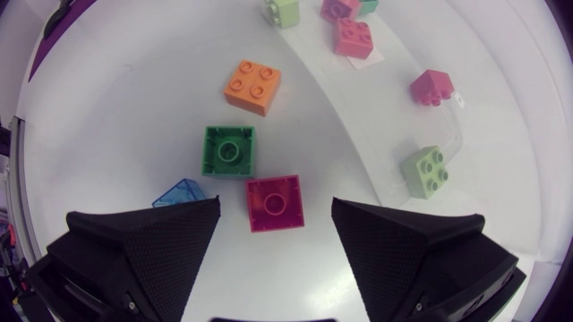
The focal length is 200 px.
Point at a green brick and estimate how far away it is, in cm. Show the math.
Pixel: (229, 139)
Opposite edges: (227, 176), (229, 127)
Span in pixels = sqrt((229 - 227)^2 + (176 - 127)^2) = 49 px
True span ≈ 3.2 cm
Distance = focal length * true span / span in pixels = 200 * 3.2 / 49 = 13.1 cm
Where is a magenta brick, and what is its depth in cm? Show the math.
Pixel: (273, 192)
Opposite edges: (248, 206), (301, 200)
Span in pixels = sqrt((301 - 248)^2 + (206 - 200)^2) = 53 px
True span ≈ 3.2 cm
Distance = focal length * true span / span in pixels = 200 * 3.2 / 53 = 12.1 cm
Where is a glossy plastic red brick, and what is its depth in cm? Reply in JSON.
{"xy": [353, 37], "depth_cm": 14.4}
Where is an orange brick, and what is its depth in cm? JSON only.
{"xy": [249, 92], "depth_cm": 13.5}
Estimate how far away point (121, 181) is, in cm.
13.6
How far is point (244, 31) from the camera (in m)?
0.169
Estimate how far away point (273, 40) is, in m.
0.167
